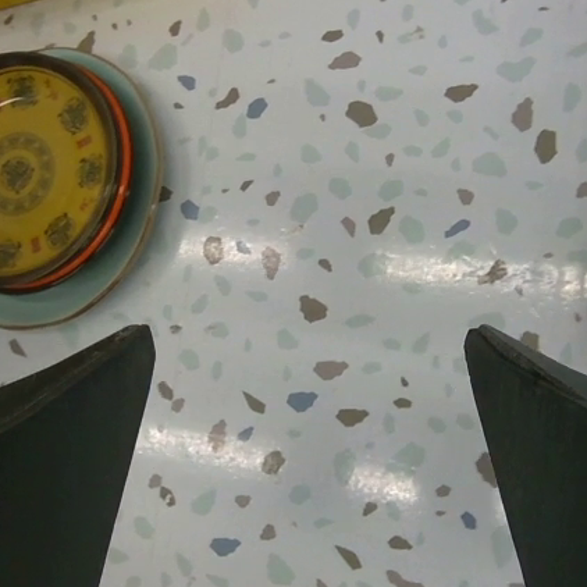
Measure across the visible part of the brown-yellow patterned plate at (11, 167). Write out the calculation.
Real size ~ 15.0 cm
Edges: (11, 53), (11, 284)
Apparent size = 284 - 53 = 231 px
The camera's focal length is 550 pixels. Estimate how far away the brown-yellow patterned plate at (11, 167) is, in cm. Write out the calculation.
Depth = focal length * real size / apparent size = 550 * 15.0 / 231 = 35.7 cm
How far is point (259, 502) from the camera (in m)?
0.34
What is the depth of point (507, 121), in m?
0.33
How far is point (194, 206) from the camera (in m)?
0.37
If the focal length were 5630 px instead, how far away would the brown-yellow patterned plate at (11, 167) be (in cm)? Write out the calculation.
Depth = focal length * real size / apparent size = 5630 * 15.0 / 231 = 365.6 cm
